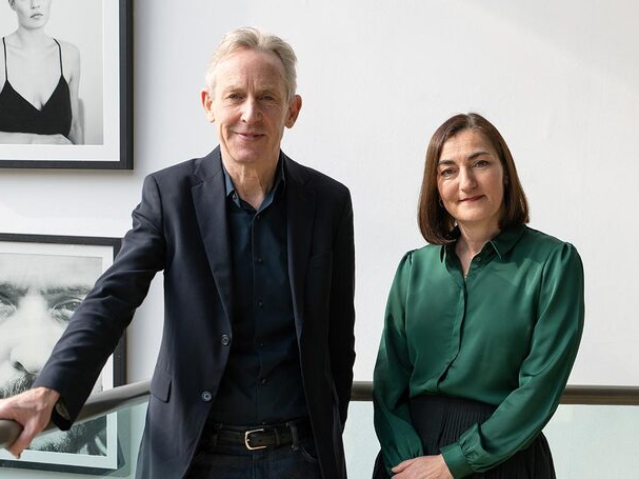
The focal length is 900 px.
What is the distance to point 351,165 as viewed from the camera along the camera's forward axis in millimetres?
3612

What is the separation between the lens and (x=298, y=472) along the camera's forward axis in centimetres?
182

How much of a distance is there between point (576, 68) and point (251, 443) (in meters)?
2.24

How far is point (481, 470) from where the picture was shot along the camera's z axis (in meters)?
1.90

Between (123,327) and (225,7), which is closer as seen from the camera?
(123,327)

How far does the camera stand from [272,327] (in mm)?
1810

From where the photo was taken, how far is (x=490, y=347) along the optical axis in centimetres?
192

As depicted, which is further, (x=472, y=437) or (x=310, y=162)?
(x=310, y=162)

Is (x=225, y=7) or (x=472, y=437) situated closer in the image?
(x=472, y=437)

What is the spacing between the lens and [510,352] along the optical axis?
1.91m

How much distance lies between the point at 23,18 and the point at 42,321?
1.32 meters

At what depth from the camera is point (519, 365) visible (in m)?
1.93

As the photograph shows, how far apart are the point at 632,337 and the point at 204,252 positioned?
2.14 metres

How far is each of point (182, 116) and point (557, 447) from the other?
81.3 inches

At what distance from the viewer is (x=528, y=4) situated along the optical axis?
3.43 m

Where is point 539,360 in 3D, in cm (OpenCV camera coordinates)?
(46, 25, 187)

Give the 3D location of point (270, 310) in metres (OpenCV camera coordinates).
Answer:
(-0.10, 0.14, 1.81)

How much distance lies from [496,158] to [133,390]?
1.09m

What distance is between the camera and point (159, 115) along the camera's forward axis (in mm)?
3798

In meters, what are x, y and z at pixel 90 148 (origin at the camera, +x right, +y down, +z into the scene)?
(-0.98, -0.39, 3.85)

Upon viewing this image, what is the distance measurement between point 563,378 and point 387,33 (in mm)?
2017
